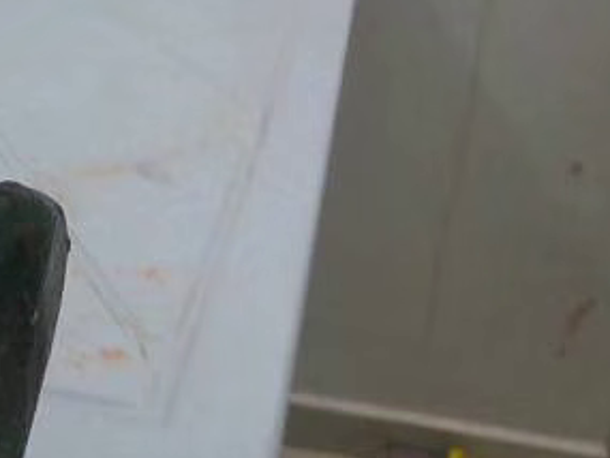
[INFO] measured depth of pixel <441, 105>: 96.9 cm
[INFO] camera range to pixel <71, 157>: 33.0 cm
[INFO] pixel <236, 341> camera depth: 24.7 cm
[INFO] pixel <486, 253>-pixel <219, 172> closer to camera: pixel <219, 172>
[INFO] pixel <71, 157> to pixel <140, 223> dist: 5.5 cm
